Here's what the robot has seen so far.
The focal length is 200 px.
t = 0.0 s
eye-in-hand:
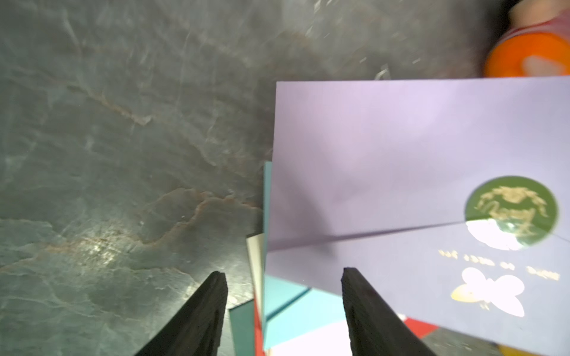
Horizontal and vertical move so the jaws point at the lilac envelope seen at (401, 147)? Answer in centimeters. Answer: Slide 7.1 cm to the right and 4.5 cm up.
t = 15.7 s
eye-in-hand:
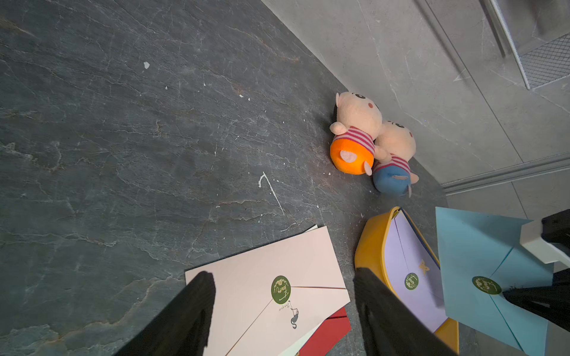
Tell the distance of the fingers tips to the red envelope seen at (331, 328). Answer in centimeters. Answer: About 26.5 cm straight-line.
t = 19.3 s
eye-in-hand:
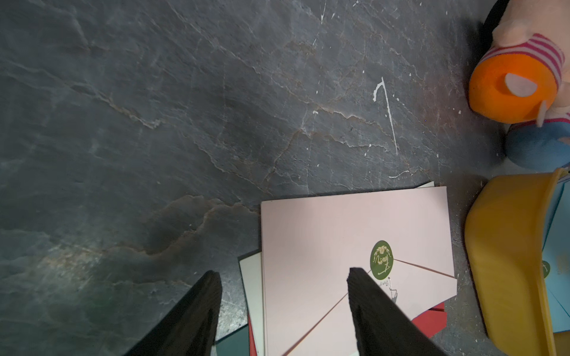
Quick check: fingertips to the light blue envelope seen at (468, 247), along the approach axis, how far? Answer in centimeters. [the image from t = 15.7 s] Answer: Something like 15.3 cm.
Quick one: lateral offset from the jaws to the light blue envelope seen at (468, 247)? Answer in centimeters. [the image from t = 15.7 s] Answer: About 27.4 cm to the right.
